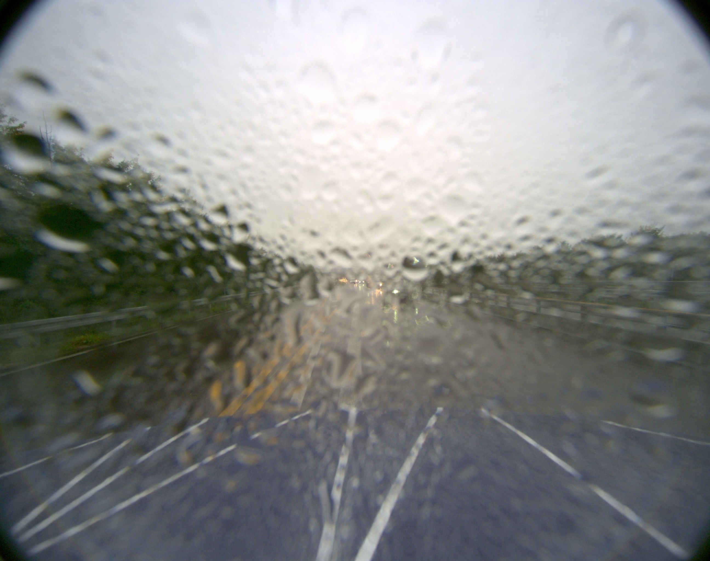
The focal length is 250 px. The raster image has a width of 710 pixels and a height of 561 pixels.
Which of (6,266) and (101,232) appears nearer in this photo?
(6,266)

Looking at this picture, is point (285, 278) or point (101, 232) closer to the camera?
point (101, 232)

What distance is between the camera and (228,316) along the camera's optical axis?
1577 centimetres

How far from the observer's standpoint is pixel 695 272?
1110 inches

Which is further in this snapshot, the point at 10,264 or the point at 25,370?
the point at 10,264

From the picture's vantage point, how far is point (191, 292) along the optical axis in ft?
57.8

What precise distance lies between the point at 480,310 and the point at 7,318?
16450 mm

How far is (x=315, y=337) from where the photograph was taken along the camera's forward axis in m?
7.39

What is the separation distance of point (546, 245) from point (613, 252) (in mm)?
14723

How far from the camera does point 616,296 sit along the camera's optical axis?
12.1 m

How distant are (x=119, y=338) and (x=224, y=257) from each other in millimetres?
17736

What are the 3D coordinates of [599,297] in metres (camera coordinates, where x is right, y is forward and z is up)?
(13.77, 14.10, -0.80)

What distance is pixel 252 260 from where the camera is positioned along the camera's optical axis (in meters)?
32.3

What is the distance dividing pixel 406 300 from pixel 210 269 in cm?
1593

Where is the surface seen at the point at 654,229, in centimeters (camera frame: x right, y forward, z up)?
(3973, 3326, 722)

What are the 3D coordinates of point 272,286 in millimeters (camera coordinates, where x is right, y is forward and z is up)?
(-13130, 39209, -448)

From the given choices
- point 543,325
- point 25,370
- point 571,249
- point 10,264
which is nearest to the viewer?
point 25,370

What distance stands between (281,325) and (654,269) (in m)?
47.4

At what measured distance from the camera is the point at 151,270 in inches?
542

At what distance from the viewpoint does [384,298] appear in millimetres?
20604

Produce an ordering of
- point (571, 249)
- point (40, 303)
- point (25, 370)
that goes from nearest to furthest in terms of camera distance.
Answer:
point (25, 370) → point (40, 303) → point (571, 249)

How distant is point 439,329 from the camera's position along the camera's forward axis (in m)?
8.11

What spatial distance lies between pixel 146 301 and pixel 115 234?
3.54 meters
